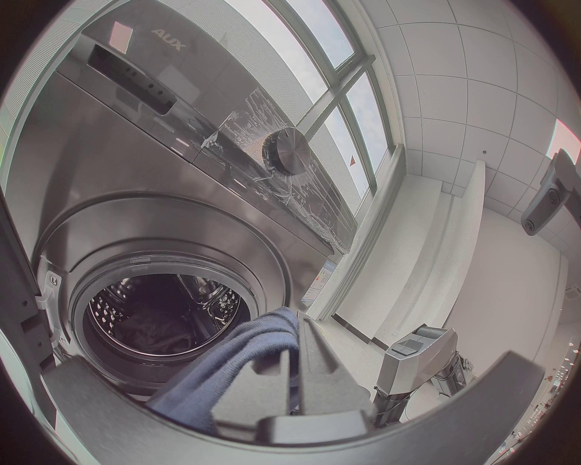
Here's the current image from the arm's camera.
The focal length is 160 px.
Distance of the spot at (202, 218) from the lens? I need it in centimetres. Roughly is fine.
16
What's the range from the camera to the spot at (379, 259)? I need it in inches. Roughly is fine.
87
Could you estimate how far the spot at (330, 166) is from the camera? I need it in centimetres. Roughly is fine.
137
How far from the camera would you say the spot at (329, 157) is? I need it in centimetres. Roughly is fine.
131
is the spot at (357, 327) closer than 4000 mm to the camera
yes
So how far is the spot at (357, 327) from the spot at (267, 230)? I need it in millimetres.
2539
